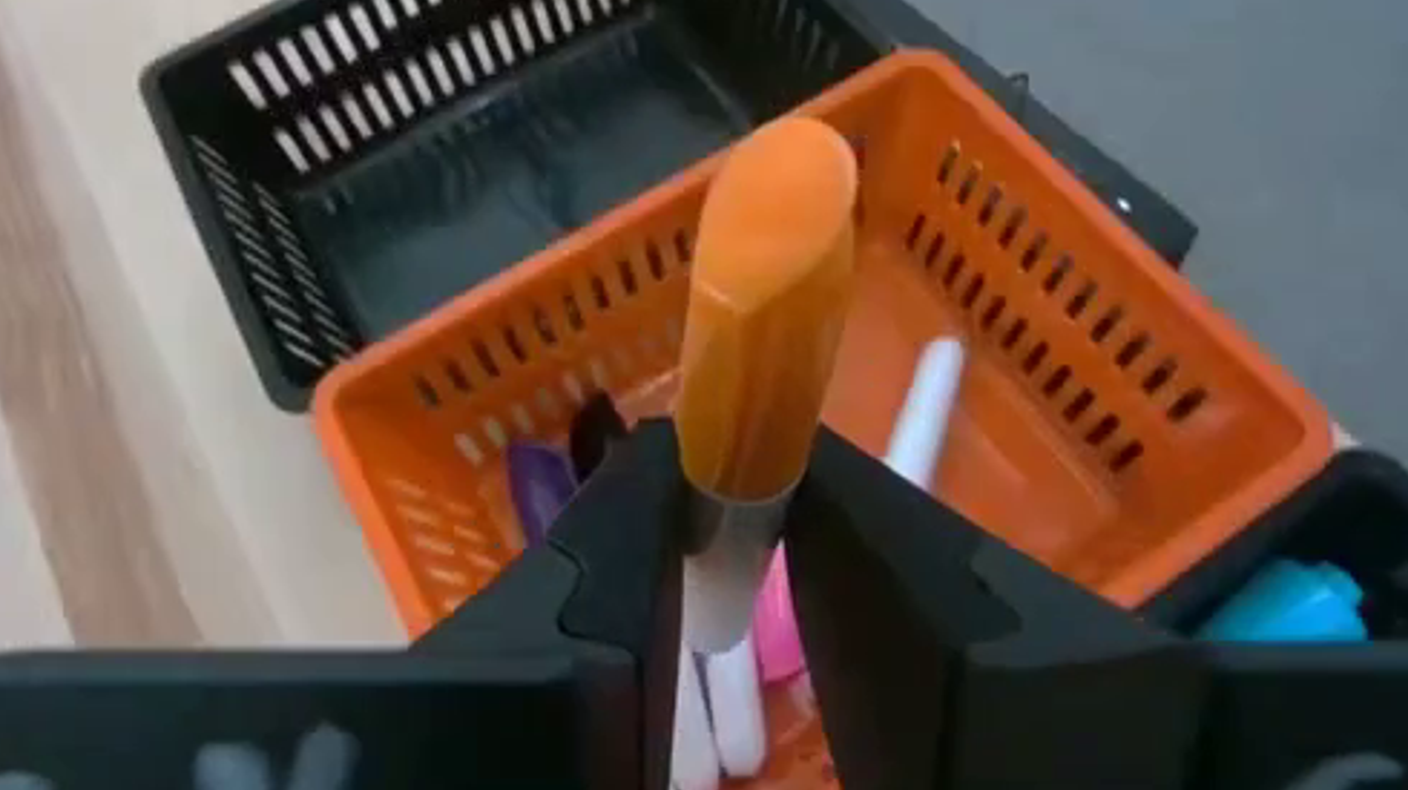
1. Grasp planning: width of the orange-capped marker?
1.2 centimetres
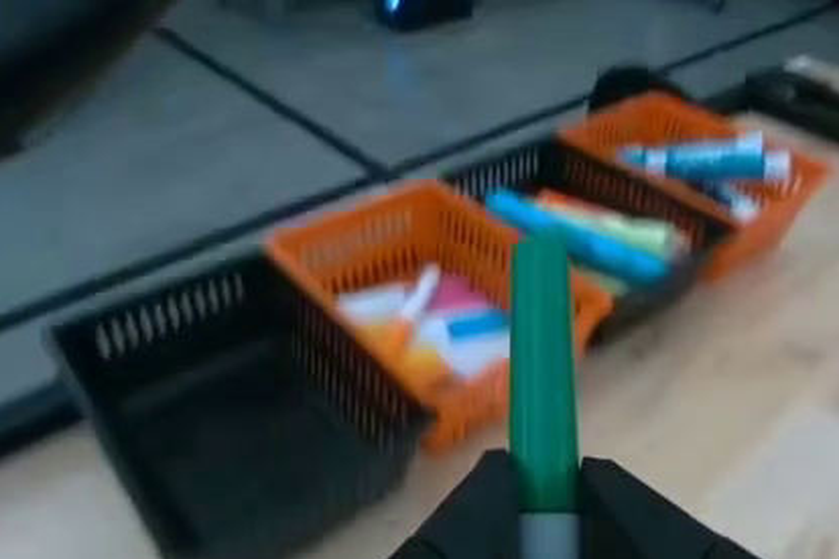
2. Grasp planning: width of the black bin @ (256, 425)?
11.0 centimetres
